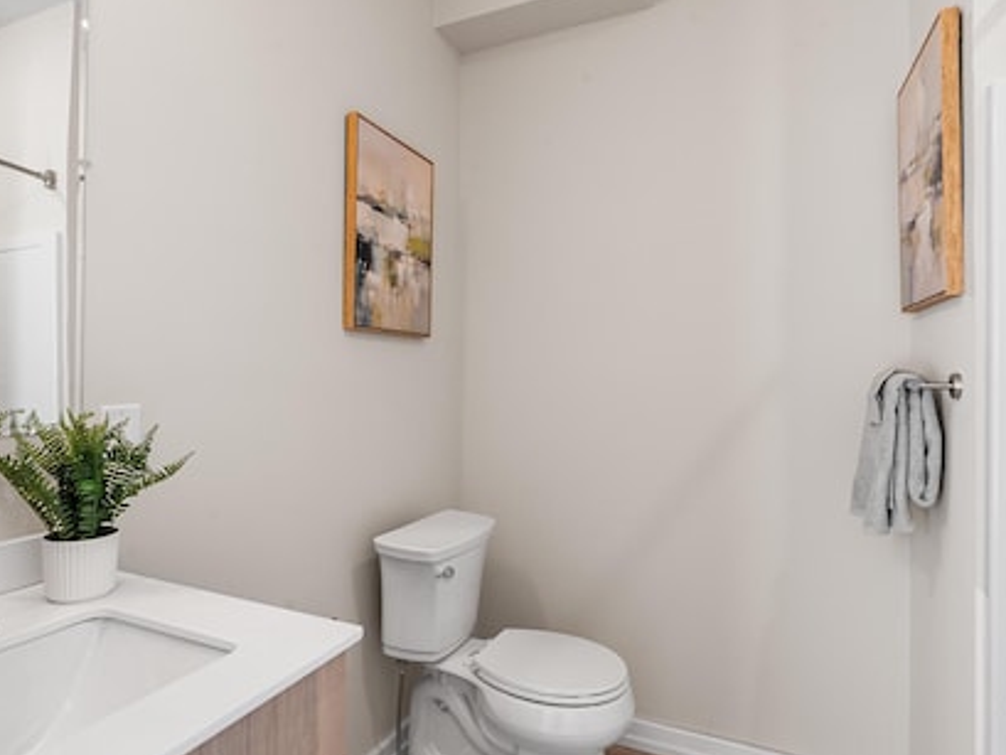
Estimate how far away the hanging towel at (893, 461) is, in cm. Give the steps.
Opposite edges: (916, 372), (889, 534)
Physical size: about 38.1 cm
Apparent size = sqrt((916 - 889)^2 + (534 - 372)^2) = 164 px
Focal length: about 660 px
Depth = focal length * physical size / apparent size = 660 * 38.1 / 164 = 153.3 cm
